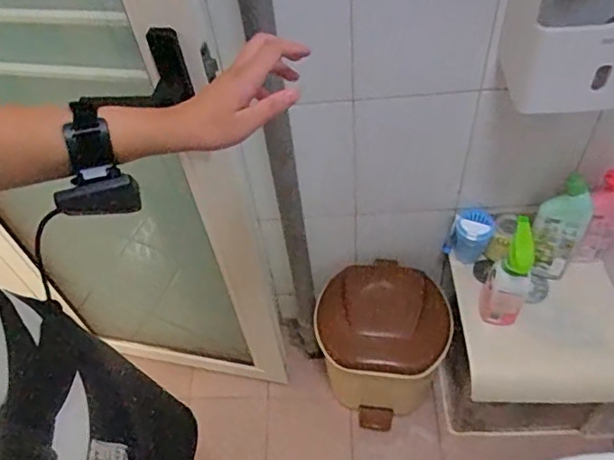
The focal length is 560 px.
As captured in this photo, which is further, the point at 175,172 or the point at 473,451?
the point at 175,172

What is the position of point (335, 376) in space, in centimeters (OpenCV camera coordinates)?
(6.7, 35.1, 134.8)

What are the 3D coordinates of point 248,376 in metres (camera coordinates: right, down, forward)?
(-0.145, 0.363, 1.380)

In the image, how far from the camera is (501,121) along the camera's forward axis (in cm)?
96.8

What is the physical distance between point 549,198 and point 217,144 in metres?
0.775

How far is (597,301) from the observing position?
1117mm

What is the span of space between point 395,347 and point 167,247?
818mm

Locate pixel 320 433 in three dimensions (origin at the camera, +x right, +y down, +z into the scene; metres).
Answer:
(0.032, 0.478, 1.321)

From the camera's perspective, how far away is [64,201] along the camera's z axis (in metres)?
0.484

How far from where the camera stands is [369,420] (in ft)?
4.278

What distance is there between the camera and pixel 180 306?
5.152 feet

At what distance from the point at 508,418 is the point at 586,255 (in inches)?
15.76

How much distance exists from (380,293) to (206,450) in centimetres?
56.7

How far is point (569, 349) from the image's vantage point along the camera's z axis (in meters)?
1.089

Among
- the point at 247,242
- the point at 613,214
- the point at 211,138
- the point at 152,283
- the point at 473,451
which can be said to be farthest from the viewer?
the point at 152,283

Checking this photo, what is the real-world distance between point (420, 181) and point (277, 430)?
67.9 centimetres

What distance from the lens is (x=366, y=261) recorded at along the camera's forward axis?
1226mm

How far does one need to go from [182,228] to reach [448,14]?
1.064 m

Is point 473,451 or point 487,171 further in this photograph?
point 473,451

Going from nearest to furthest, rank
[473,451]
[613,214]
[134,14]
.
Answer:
1. [134,14]
2. [613,214]
3. [473,451]

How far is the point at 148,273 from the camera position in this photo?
63.45 inches

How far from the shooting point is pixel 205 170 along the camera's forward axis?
30.97 inches

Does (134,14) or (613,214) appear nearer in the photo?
(134,14)
